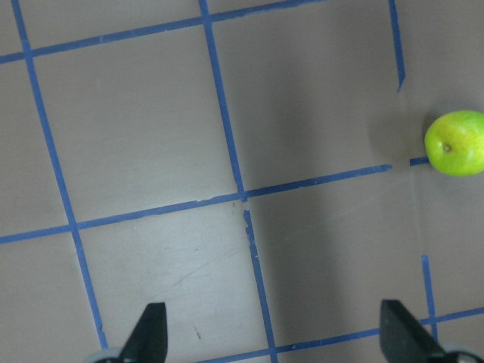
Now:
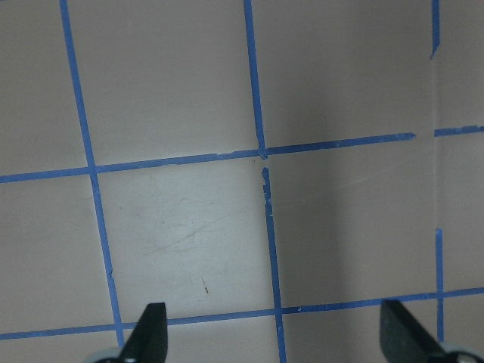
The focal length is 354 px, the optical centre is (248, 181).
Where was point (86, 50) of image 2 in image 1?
[58, 111]
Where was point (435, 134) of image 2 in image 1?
[410, 164]
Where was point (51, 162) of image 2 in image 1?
[31, 223]
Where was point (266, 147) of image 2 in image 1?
[245, 190]
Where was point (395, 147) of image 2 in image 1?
[372, 179]
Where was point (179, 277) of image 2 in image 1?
[170, 325]
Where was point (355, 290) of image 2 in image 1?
[347, 322]
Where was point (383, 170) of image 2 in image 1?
[363, 203]
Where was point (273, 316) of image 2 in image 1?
[268, 356]
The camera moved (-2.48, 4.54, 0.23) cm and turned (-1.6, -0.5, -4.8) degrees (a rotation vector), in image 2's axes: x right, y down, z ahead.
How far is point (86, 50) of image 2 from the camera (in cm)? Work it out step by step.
Same point in image 1: (58, 111)
Lens distortion: small
Without the rotation = (58, 111) rotated by (1.6, 0.5, 4.8) degrees = (68, 85)
Disparity in y = 85 - 50 = 35 px
Pixels from centre = 85 - 181 = -96 px
Depth = (focal length · move down - pixels from centre · move ahead) / disparity = (354 · 4.54 - (-96) · 0.23) / 35 = (1607.16 - (-22.08)) / 35 = 1629.24 / 35 = 46.5 cm
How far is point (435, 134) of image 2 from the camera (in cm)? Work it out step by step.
Same point in image 1: (410, 164)
Lens distortion: small
Without the rotation = (410, 164) rotated by (1.6, 0.5, 4.8) degrees = (415, 168)
Disparity in y = 168 - 134 = 34 px
Pixels from centre = 168 - 181 = -13 px
Depth = (focal length · move down - pixels from centre · move ahead) / disparity = (354 · 4.54 - (-13) · 0.23) / 34 = (1607.16 - (-2.99)) / 34 = 1610.15 / 34 = 47.4 cm
